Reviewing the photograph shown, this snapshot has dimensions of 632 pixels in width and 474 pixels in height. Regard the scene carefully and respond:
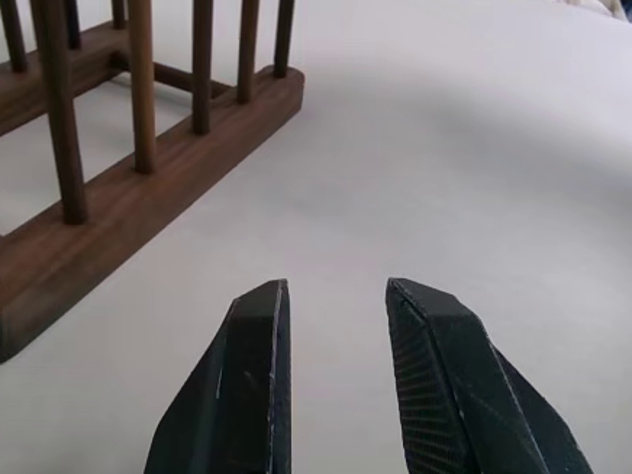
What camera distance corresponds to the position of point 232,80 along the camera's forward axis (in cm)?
32.1

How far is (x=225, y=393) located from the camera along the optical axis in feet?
0.225

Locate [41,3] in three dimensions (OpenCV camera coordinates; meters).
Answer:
(-0.068, -0.058, 0.139)

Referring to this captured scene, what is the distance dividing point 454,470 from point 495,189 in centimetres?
22.0

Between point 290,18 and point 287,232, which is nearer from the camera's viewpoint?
point 287,232

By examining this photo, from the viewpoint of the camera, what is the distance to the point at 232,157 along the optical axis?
0.824ft

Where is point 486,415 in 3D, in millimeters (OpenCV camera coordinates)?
(19, 20, 65)

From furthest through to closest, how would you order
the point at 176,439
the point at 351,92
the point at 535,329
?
the point at 351,92, the point at 535,329, the point at 176,439

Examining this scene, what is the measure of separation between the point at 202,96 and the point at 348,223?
0.254ft

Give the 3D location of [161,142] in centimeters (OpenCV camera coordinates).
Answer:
(-6.2, -3.8, 22.8)

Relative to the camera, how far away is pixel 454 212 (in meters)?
0.249

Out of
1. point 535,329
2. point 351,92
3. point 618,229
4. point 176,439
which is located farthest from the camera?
point 351,92

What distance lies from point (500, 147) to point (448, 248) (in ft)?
0.338

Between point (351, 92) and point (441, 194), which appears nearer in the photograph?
point (441, 194)

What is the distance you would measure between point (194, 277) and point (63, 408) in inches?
2.48

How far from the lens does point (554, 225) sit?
0.252 meters

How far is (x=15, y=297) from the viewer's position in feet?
0.502

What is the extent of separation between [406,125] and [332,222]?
0.103 m

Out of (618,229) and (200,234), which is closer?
(200,234)

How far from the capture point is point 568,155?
0.309 m

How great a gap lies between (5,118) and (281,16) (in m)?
0.135

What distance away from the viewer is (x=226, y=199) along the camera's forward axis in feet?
0.770

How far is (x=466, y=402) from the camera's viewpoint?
0.066 metres
